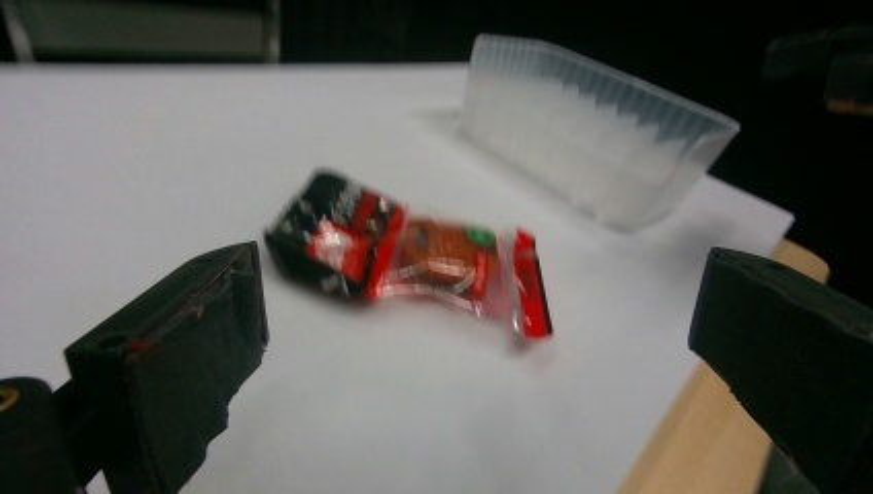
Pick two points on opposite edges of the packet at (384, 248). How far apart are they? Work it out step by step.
Actual size ≈ 15.1 cm
Edge pixels: (281, 217), (545, 298)
Apparent size = √((545 − 281)² + (298 − 217)²) = 276 px
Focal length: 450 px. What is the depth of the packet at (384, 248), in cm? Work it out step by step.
Distance from the camera = focal length × actual size / apparent size = 450 × 15.1 / 276 = 24.6 cm
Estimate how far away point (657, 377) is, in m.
0.245
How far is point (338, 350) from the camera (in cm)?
20.7
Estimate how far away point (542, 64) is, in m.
0.517
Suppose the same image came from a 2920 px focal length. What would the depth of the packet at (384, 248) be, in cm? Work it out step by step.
Distance from the camera = focal length × actual size / apparent size = 2920 × 15.1 / 276 = 159.8 cm
